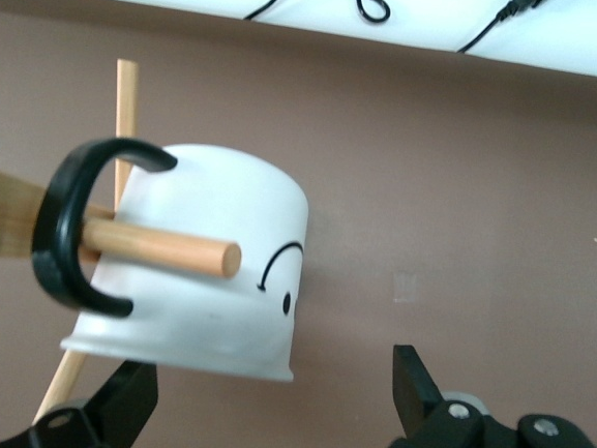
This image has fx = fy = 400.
[request] If the black handle near (72, 225) were moved across to the opposite side of the gripper, which way would it go in the image, right or left?
[reply] right
[request] Suppose I mirror this picture across its vertical axis. Would the black handle near (72, 225) then appear on the right or left?
[reply] right
